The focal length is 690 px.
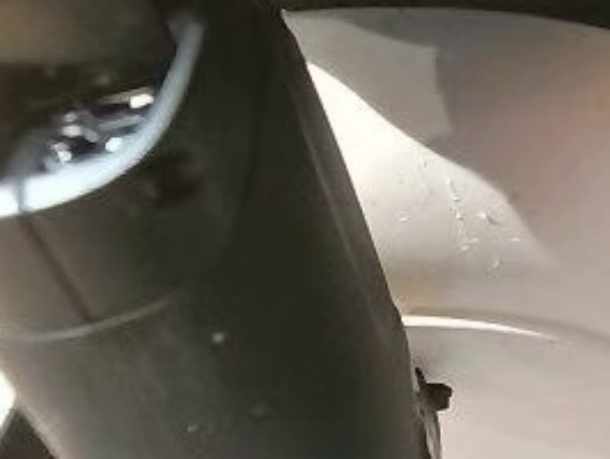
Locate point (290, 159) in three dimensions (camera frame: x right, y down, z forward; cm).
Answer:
(-0.1, -0.5, 5.6)

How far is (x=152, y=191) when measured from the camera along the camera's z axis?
51mm

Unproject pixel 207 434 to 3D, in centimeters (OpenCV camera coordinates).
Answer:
(-0.9, 1.9, 6.3)

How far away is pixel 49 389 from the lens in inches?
2.45

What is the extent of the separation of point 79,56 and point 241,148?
0.042ft

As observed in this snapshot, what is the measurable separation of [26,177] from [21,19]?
0.43 inches

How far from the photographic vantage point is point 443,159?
0.293 feet

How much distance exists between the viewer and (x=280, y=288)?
2.28 inches

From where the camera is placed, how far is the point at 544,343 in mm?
103

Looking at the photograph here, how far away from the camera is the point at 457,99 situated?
0.09 metres

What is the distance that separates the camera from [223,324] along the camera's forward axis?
0.188 feet

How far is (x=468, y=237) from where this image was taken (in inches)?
3.62

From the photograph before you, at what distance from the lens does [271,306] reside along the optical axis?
0.06 m

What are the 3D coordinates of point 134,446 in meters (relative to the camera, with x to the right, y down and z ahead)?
(-0.015, 0.020, 0.064)
